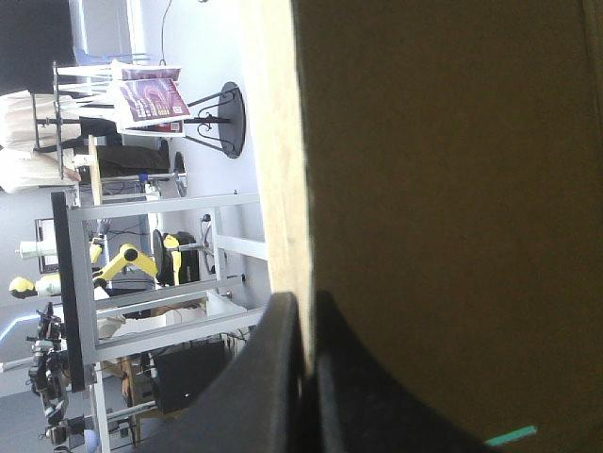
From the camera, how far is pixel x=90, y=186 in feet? ~10.2 ft
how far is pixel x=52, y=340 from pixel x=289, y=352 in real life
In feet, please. ~8.1 ft
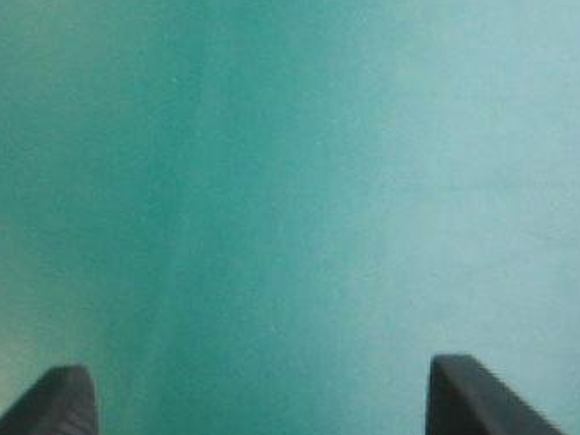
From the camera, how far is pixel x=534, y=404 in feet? ~0.9 ft
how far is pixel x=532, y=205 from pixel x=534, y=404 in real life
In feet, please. ~0.2 ft
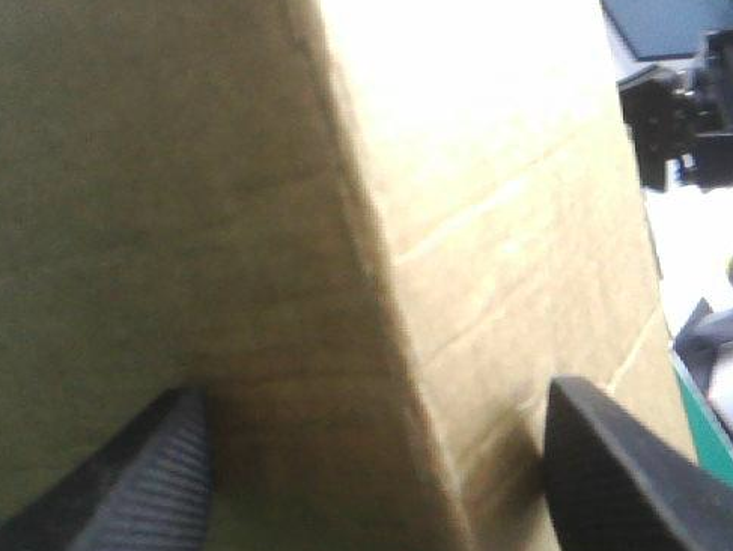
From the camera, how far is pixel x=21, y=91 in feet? ~0.4 ft
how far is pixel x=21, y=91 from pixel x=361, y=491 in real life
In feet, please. ~0.3 ft
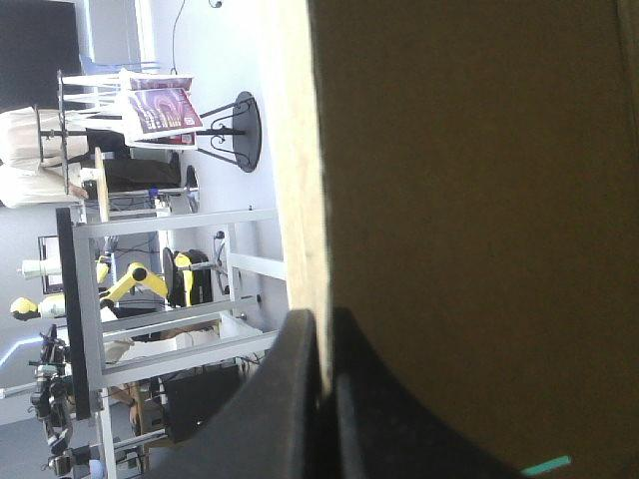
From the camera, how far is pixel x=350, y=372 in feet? ~0.3 ft
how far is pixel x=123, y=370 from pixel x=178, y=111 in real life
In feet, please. ~3.4 ft
